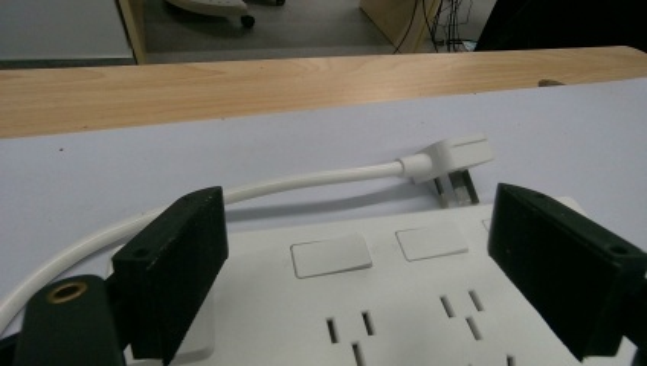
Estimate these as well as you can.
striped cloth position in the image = not in the image
sensor-to-strip at [397, 313] distance (millimetres) = 117
camera depth of the spot at [182, 212] (millimetres) = 80
flat plug (x, y) = [449, 156]
farther item, the spot at [423, 17] vs the spot at [595, 64] = spot at [423, 17]
